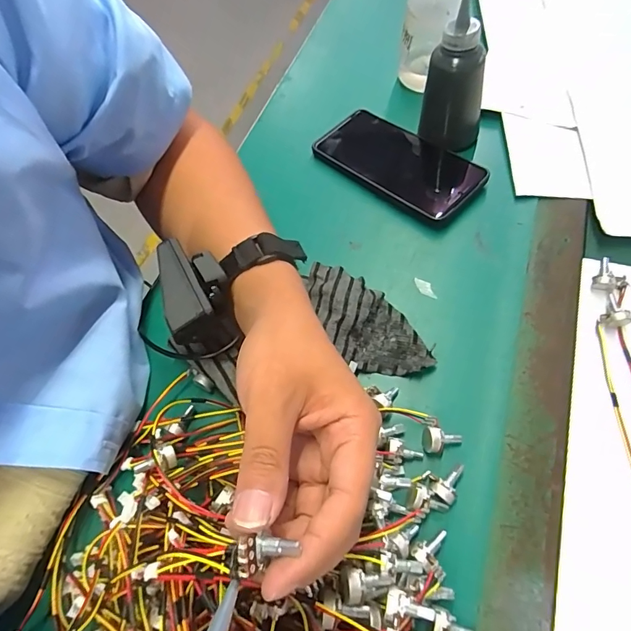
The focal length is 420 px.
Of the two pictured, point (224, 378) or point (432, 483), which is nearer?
point (432, 483)

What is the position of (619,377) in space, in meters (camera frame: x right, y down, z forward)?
(0.223, 0.045, 0.304)

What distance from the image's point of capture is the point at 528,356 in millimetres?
309

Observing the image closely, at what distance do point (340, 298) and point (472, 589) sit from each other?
200 mm

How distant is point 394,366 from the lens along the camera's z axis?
0.315 metres

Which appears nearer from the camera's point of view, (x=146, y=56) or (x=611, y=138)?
(x=146, y=56)

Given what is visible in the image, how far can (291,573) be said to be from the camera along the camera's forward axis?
6.62 inches

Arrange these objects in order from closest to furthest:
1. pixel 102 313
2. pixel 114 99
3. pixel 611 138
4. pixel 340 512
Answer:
pixel 340 512 → pixel 114 99 → pixel 102 313 → pixel 611 138

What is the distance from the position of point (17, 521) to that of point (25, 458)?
0.038 meters

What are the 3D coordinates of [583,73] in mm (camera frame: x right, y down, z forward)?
(598, -541, 905)

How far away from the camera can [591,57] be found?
2.870 feet

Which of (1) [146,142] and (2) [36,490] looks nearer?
(2) [36,490]

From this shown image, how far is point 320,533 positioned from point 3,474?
206 mm

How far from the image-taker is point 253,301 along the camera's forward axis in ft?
0.897

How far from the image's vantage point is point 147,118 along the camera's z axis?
29.7 centimetres

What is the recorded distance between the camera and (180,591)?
22.5 cm

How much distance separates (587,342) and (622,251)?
95 millimetres

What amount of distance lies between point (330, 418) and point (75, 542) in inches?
7.70

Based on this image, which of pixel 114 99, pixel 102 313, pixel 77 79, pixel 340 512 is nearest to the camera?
pixel 340 512

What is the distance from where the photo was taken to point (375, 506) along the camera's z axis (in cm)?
24.3

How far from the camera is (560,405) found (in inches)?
11.42

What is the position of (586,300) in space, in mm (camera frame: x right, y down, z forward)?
(223, -13, 339)

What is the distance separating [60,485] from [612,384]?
0.379m
